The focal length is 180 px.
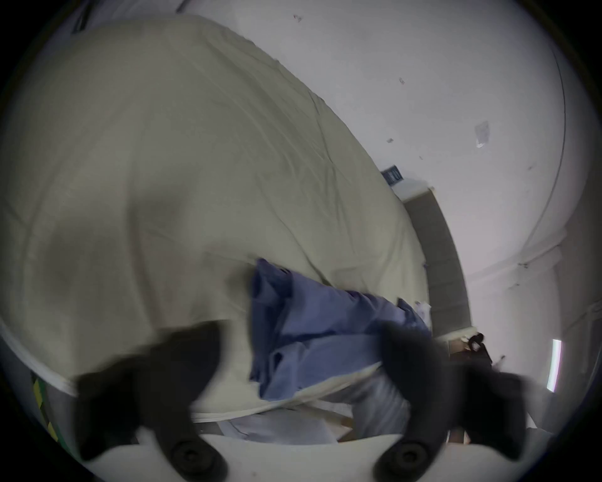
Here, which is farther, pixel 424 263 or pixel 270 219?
pixel 424 263

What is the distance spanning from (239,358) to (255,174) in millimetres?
203

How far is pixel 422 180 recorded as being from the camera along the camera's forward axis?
124.2 centimetres

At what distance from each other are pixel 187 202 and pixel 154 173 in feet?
0.14

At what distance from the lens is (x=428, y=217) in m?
1.15

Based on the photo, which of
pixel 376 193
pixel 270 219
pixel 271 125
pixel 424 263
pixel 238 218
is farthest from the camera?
pixel 424 263

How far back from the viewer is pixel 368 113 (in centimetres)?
86.1

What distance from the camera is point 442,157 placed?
1.00 m

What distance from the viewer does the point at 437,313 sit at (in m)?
0.85

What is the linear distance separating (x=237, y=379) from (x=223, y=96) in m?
0.37

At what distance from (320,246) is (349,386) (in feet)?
0.79

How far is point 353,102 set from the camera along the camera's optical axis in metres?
0.81

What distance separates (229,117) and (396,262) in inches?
27.24

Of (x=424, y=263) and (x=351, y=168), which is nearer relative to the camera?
(x=351, y=168)

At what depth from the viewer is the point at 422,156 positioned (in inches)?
41.13

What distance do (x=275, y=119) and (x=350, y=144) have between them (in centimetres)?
56.7

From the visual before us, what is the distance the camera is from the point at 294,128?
0.34 metres

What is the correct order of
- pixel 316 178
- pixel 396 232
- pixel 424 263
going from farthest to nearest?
pixel 424 263
pixel 396 232
pixel 316 178

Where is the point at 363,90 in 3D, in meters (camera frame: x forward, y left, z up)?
(0.739, -0.359, 0.863)

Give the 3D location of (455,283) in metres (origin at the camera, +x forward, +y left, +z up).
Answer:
(0.836, -0.984, -0.264)

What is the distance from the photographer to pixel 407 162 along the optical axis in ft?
3.67

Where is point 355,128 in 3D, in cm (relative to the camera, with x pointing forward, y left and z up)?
(96.6, -34.6, 72.7)

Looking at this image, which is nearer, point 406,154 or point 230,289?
point 230,289
